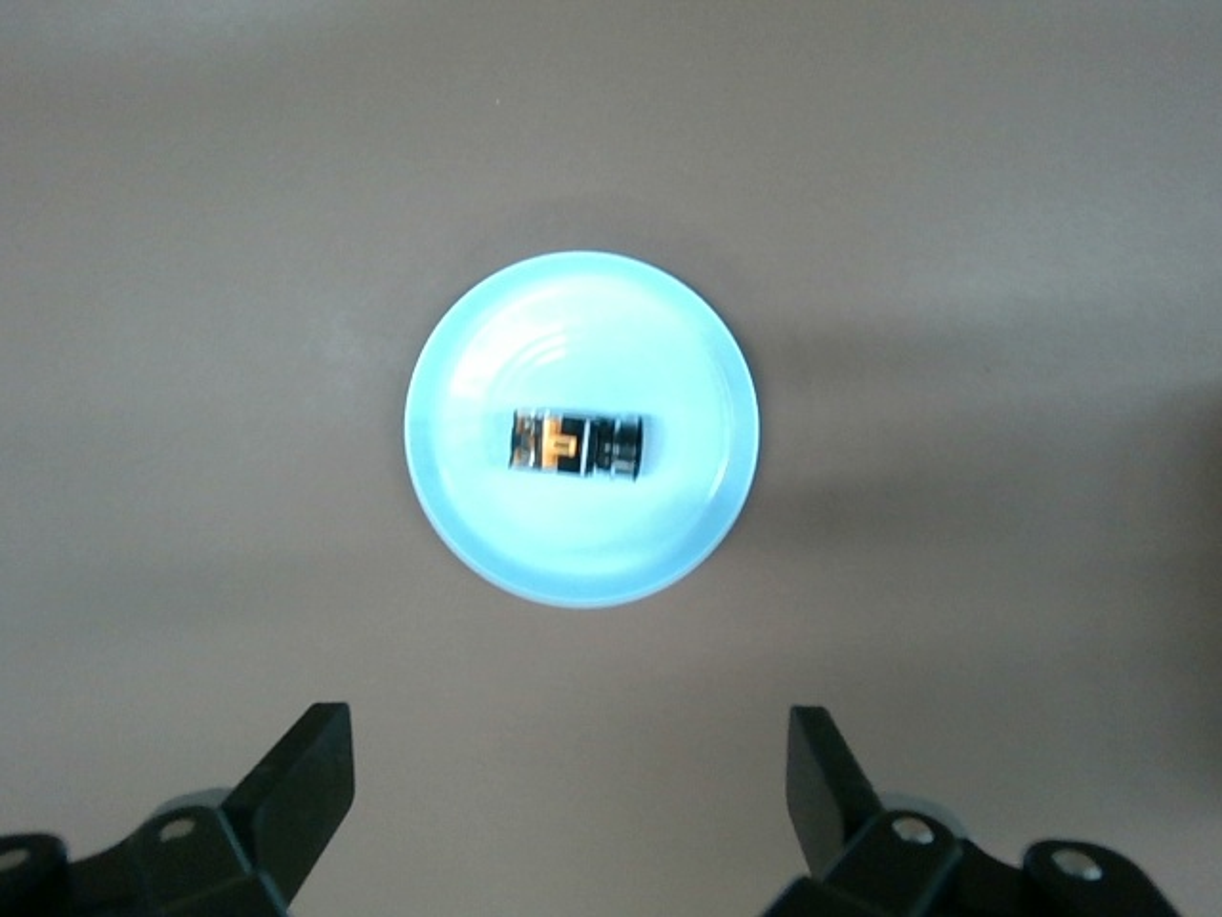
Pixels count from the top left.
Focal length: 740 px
### What's the minimum gripper opening that fits around the blue plate in centimeters? Just the number.
18.4

### depth of the blue plate
Answer in centimeters. Just the number.
39.0

